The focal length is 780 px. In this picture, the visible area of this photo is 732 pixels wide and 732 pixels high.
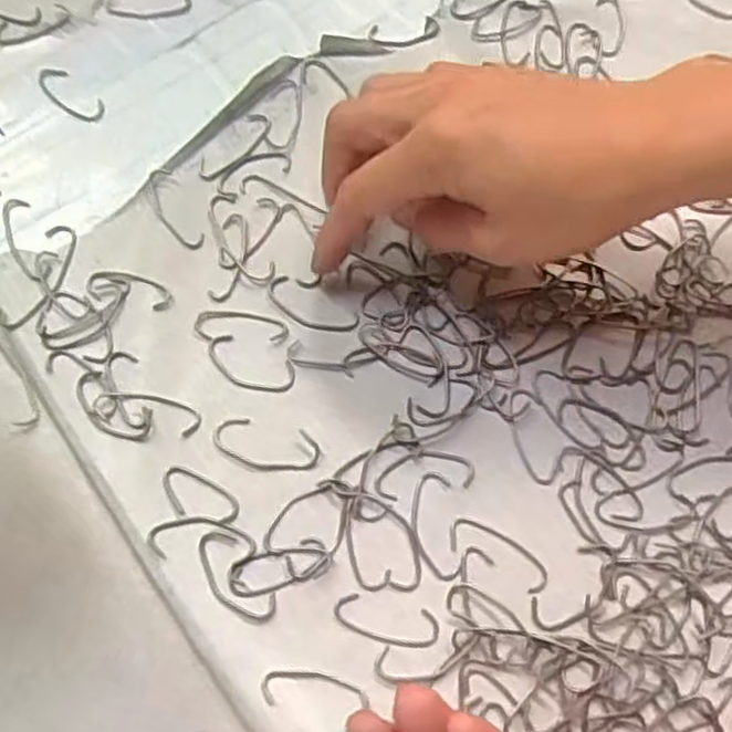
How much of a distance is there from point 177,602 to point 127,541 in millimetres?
29

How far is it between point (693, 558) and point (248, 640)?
16.1 centimetres

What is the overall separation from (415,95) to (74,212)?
0.158 m

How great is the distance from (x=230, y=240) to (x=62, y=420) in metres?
0.099

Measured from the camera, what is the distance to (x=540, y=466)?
29.2 cm

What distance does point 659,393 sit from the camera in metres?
0.300

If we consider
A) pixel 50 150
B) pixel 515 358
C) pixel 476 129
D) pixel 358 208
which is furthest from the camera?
pixel 50 150

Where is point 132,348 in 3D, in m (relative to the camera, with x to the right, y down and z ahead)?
(-0.093, -0.007, 0.310)

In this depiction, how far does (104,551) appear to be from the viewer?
0.285 meters

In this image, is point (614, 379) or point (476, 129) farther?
point (614, 379)

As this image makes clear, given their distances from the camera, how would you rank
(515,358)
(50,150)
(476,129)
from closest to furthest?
(476,129), (515,358), (50,150)

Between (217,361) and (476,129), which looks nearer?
(476,129)

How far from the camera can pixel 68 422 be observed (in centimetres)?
30.1

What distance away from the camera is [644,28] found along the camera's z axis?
363mm

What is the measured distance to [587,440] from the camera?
0.965 ft

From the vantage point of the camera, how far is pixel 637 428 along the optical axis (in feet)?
0.968

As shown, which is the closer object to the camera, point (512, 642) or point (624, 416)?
point (512, 642)

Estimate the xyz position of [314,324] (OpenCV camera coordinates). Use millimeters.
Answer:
(-21, -17, 313)

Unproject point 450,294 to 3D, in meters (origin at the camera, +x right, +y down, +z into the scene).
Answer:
(0.034, -0.029, 0.314)

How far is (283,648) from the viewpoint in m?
0.271

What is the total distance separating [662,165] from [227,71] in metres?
0.207

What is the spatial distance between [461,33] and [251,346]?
0.584ft

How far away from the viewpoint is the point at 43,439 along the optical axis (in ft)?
0.983
